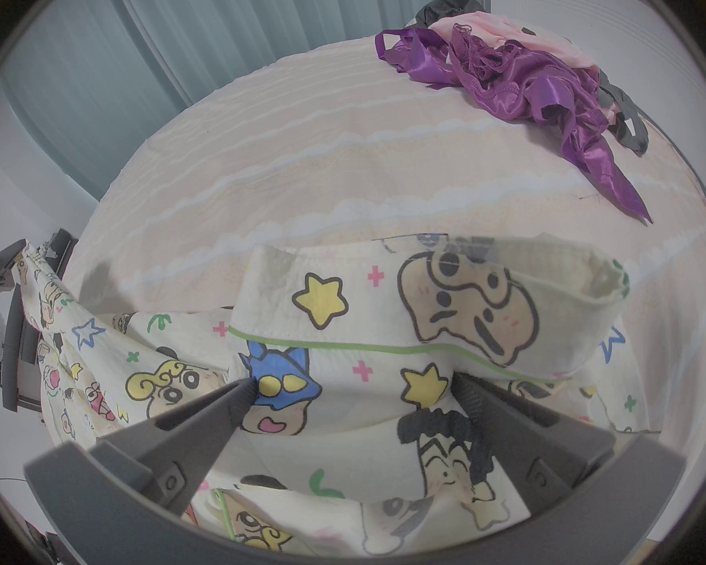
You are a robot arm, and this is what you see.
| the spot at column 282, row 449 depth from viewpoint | 2.7in |
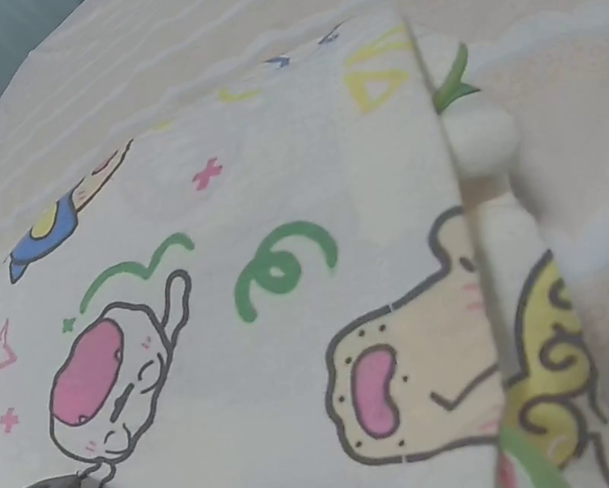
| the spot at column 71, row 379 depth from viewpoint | 3.2in |
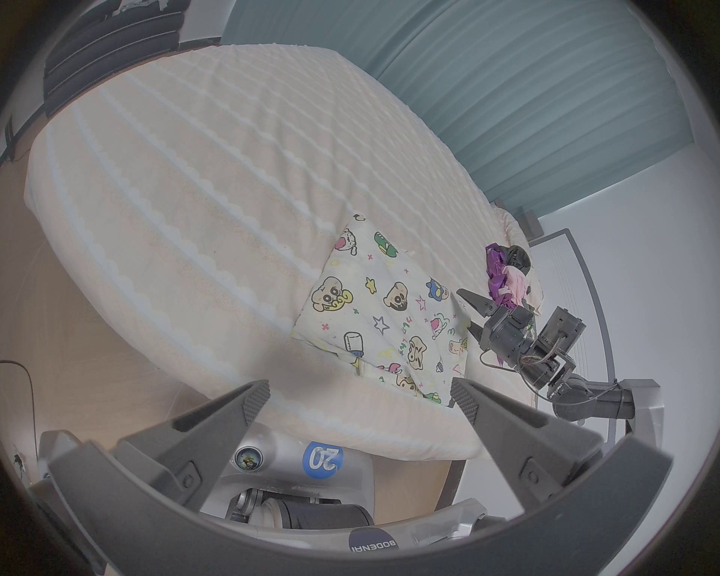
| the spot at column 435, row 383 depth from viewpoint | 10.9in |
